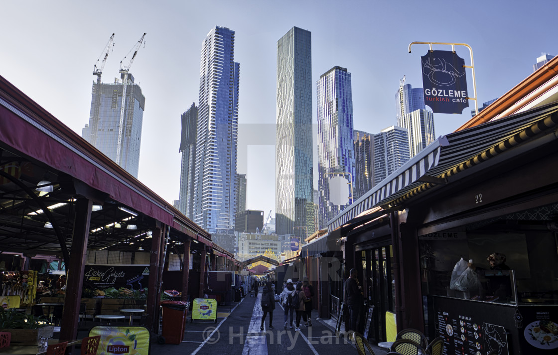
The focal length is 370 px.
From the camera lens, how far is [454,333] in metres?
6.55

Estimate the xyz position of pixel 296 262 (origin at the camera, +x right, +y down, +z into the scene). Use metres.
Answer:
(1.55, 7.44, 32.75)

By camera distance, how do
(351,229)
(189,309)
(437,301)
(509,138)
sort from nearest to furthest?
(509,138) → (437,301) → (351,229) → (189,309)

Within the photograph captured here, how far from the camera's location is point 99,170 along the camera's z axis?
6.45m

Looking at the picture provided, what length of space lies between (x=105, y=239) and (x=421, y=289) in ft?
50.7

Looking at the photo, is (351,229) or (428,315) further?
(351,229)

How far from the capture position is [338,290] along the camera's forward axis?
16.4 meters

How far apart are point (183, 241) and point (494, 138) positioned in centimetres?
1610

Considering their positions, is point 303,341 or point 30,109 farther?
point 303,341

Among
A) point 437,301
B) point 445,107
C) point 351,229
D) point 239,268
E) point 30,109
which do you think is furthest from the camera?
point 239,268

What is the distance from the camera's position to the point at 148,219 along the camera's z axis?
467 inches

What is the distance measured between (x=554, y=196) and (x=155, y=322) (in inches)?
414

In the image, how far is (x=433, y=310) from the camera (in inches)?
299

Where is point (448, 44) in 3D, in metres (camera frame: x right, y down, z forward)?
(5.00, -3.94, 11.05)

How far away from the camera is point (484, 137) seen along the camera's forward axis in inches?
153

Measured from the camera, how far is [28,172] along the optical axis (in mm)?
7352

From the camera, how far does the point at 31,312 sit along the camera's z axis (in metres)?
13.1

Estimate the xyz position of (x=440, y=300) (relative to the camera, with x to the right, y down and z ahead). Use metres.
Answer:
(3.14, 2.40, 7.28)

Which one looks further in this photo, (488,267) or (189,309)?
(189,309)

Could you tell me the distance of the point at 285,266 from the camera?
42969 millimetres

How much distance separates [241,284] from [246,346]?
916 inches

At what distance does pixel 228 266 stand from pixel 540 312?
4119 centimetres

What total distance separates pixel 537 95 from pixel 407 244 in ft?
13.6
